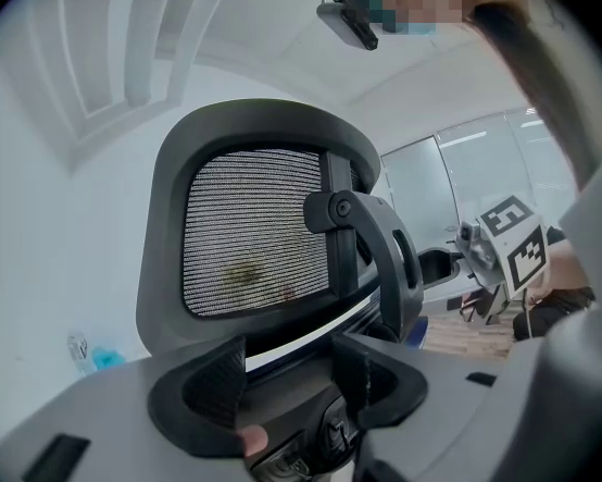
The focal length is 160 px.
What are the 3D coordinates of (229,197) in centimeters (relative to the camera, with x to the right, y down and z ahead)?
(-4.6, -2.9, 9.9)

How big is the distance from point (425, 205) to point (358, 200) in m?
2.609

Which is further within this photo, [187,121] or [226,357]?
[187,121]

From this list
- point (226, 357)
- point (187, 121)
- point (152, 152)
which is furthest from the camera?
point (152, 152)

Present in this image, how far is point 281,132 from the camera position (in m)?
0.098

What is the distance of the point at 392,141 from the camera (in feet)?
6.700

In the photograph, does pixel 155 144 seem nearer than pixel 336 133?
No

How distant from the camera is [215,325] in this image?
8.4 cm

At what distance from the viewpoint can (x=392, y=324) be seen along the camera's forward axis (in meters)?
0.098

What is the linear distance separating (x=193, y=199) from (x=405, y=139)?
9.159 ft

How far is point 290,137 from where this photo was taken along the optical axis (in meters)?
0.101

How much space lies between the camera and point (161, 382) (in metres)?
0.033

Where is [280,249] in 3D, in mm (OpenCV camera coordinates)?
(-14, 6, 111)

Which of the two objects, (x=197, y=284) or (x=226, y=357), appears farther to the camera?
(x=197, y=284)

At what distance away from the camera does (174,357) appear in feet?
0.156

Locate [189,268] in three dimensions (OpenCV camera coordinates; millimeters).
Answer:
(-70, 17, 89)

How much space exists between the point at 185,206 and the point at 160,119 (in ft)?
2.838

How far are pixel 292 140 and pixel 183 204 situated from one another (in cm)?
8.4

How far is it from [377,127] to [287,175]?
266.1cm

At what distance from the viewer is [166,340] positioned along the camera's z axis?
77 mm

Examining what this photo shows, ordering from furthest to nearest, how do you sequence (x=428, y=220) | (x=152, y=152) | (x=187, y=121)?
(x=428, y=220), (x=152, y=152), (x=187, y=121)

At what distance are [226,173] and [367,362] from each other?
130mm

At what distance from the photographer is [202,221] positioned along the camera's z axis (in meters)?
0.094
